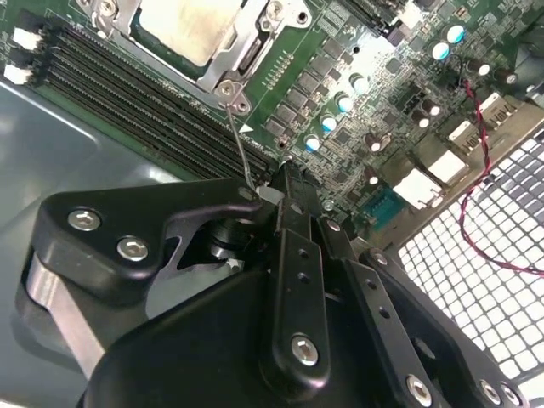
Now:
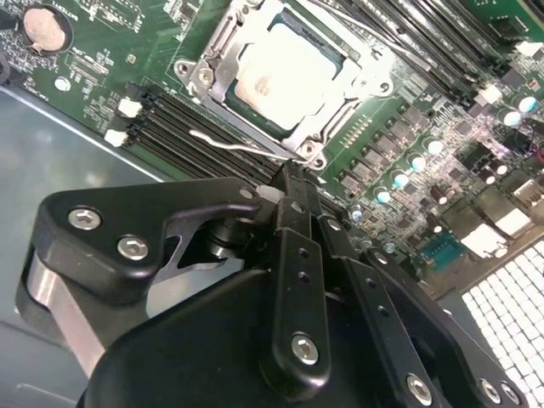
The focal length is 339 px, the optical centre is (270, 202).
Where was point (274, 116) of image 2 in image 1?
[186, 52]
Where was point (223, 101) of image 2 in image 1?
[130, 35]
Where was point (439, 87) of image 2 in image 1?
[361, 17]
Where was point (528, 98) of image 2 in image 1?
[455, 27]
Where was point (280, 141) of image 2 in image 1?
[196, 80]
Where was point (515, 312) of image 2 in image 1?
[443, 260]
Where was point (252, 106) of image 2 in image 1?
[162, 40]
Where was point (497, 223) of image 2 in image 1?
[430, 168]
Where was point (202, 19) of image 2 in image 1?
out of view
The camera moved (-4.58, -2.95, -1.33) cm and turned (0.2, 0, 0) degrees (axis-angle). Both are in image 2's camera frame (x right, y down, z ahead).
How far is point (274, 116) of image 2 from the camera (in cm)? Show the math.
Match in image 1: (186, 52)
Lens distortion: small
Corrected for the turn = (186, 52) rotated by (-0.2, 0, 0) degrees = (186, 53)
Parallax in x = 186 − 274 = -88 px
Pixels from centre = 186 − 270 = -84 px
Depth = (focal length × move right − pixels from centre × move ahead) / parallax = (339 × (-4.58) − (-84) × (-1.33)) / (-88) = (-1552.62 − 111.72) / (-88) = -1664.34 / (-88) = 18.9 cm
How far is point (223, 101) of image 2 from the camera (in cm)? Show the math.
Match in image 1: (130, 35)
Lens distortion: small
Corrected for the turn = (130, 35) rotated by (-0.2, 0, 0) degrees = (130, 36)
Parallax in x = 130 − 223 = -93 px
Pixels from centre = 130 − 270 = -140 px
Depth = (focal length × move right − pixels from centre × move ahead) / parallax = (339 × (-4.58) − (-140) × (-1.33)) / (-93) = (-1552.62 − 186.2) / (-93) = -1738.82 / (-93) = 18.7 cm
